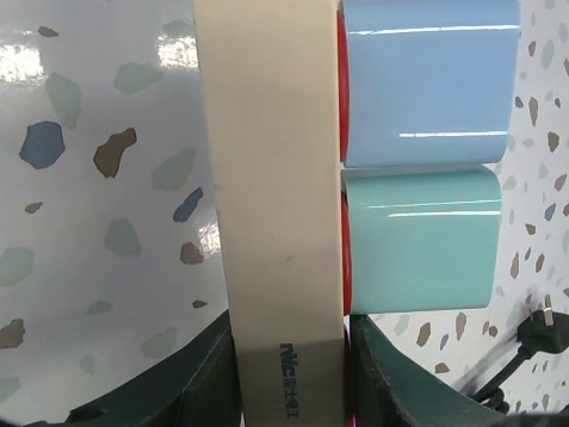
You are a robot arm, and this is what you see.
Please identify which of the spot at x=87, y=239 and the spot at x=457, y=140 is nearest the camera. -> The spot at x=457, y=140.
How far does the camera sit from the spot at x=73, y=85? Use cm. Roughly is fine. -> 16 centimetres.
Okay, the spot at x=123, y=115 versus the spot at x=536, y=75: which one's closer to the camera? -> The spot at x=123, y=115.
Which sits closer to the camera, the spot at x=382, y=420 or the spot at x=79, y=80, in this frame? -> The spot at x=382, y=420.
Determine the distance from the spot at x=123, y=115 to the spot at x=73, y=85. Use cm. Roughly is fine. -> 2 centimetres.
